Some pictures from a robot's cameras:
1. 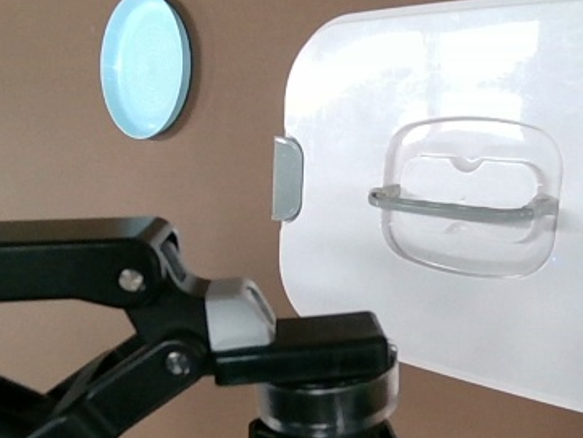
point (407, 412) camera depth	60.6 cm.
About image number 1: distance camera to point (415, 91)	40.9 cm.
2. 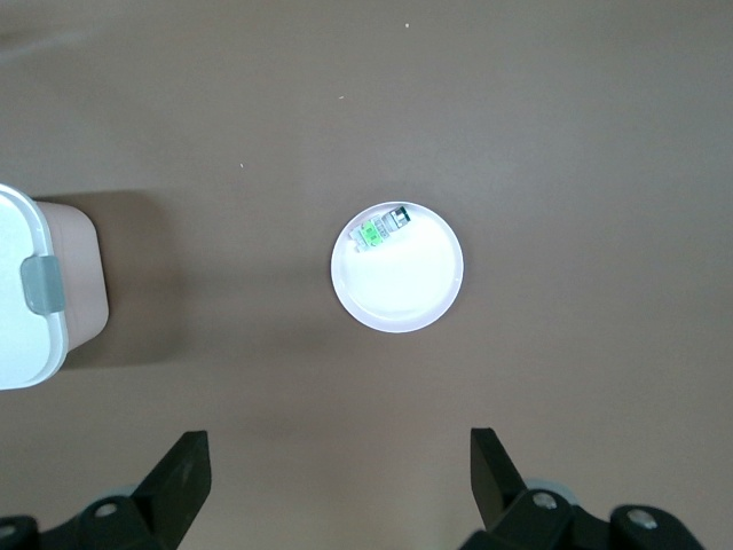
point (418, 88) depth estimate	60.1 cm.
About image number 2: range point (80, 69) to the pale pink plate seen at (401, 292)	54.3 cm.
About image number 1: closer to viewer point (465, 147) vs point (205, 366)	Point (205, 366).
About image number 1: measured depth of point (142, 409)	11.4 cm.
